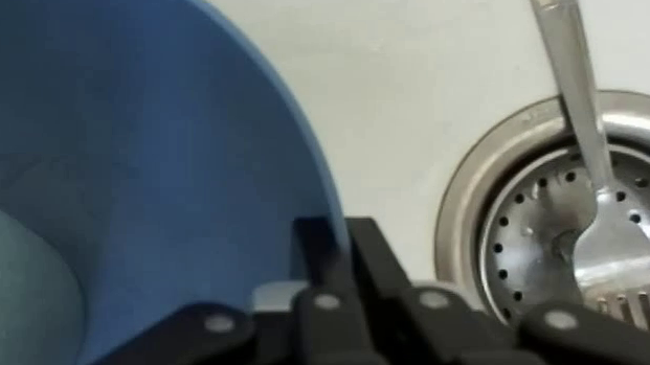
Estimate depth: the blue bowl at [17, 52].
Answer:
187mm
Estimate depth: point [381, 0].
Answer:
291mm
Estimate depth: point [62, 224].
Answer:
222mm
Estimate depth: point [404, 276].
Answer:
144mm
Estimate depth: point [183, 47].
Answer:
179mm
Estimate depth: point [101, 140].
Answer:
207mm
